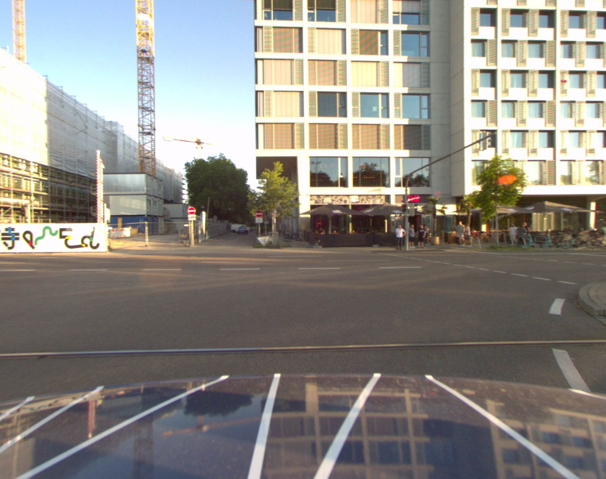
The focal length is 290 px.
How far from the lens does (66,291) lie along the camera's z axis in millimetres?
7588

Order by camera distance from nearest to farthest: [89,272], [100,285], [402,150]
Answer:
[100,285] → [89,272] → [402,150]

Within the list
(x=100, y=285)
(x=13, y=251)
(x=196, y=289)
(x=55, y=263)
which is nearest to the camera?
(x=196, y=289)

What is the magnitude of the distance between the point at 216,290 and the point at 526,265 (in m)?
12.8

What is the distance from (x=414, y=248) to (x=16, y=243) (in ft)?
93.3

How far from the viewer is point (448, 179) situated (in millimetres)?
30393

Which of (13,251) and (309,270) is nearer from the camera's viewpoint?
(309,270)

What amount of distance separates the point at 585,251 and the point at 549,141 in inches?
588

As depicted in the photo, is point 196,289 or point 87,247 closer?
point 196,289

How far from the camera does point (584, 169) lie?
30354mm

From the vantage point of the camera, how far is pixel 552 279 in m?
9.48

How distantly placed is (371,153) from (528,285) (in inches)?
891

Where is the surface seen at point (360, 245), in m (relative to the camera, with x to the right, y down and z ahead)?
(4.31, 0.44, 23.57)

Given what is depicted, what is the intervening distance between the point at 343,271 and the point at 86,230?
18.7 meters

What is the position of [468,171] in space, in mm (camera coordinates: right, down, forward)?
(15082, -6283, 28456)

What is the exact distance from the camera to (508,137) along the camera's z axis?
29106 millimetres

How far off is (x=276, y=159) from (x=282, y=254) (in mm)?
12997

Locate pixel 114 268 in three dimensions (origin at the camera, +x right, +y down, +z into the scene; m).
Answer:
(-8.36, 1.26, 12.34)

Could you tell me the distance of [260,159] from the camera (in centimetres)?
2852

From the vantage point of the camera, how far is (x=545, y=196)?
106ft

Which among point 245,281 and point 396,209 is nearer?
point 245,281

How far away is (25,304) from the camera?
20.3ft

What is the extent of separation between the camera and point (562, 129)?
29718mm
